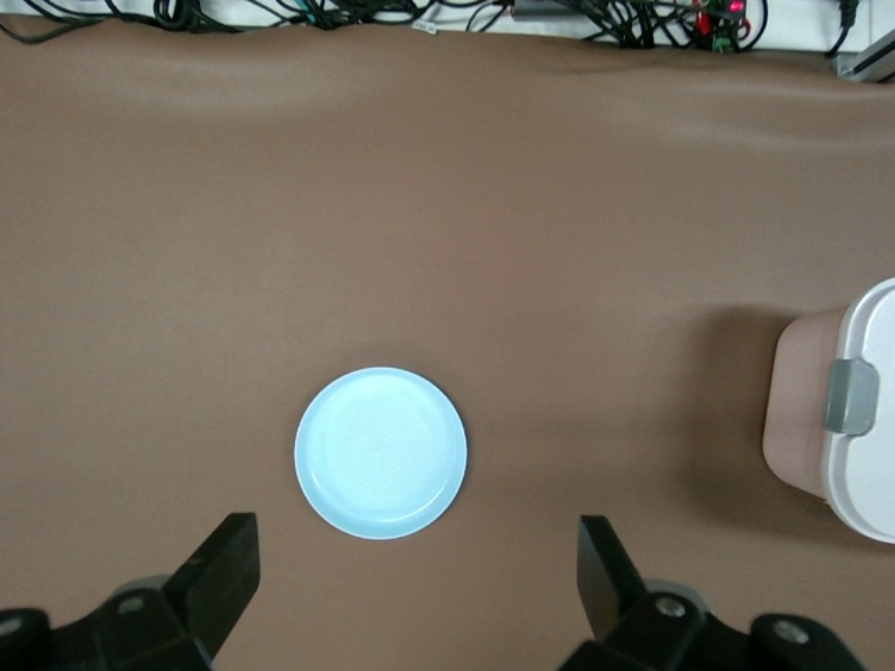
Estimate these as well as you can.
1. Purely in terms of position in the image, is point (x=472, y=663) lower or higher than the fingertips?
lower
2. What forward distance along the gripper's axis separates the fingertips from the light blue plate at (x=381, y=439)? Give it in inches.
17.0 in
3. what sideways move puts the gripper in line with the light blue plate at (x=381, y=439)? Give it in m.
left: 0.069 m
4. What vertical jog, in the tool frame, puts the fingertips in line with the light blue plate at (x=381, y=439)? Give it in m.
down: 0.085 m
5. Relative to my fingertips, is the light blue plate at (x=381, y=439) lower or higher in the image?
higher
